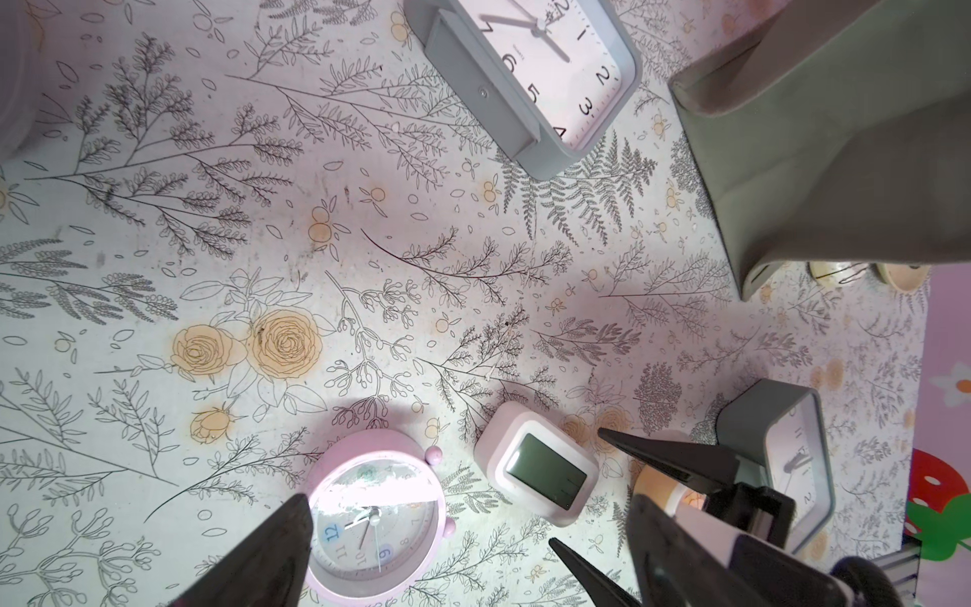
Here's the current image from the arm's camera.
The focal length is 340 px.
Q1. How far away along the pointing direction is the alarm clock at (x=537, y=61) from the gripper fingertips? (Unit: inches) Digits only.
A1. 8.0

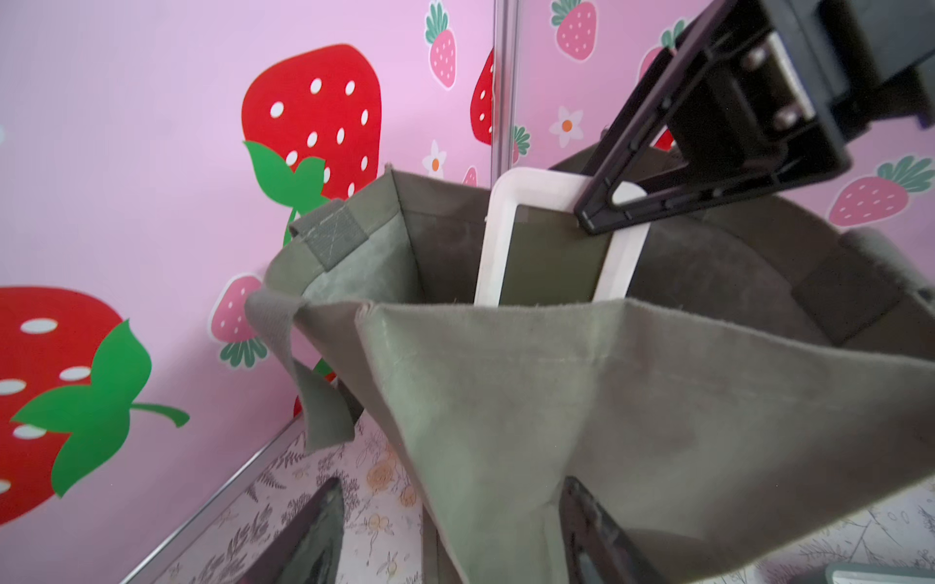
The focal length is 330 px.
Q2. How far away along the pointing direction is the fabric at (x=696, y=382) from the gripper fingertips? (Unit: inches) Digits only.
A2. 1.5

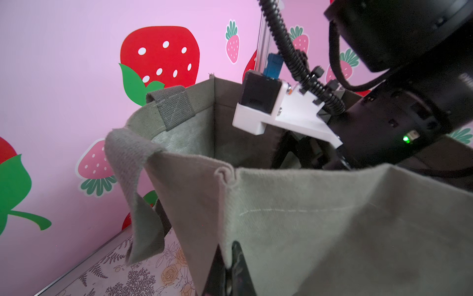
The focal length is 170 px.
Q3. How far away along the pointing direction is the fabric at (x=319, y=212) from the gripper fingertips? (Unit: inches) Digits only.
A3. 0.3

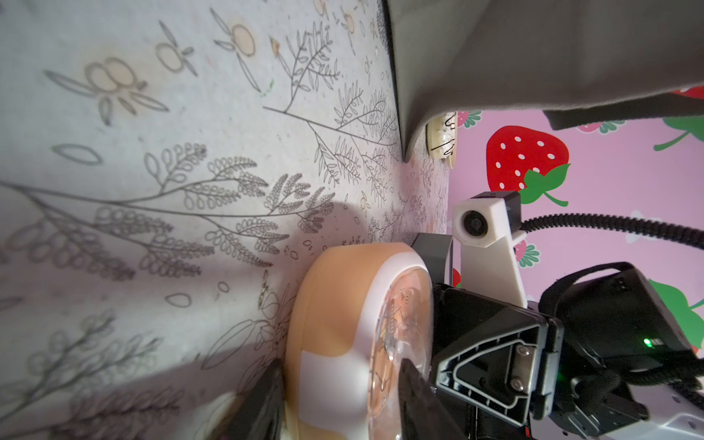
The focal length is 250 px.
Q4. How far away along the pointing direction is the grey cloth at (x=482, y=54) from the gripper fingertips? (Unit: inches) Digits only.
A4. 6.2

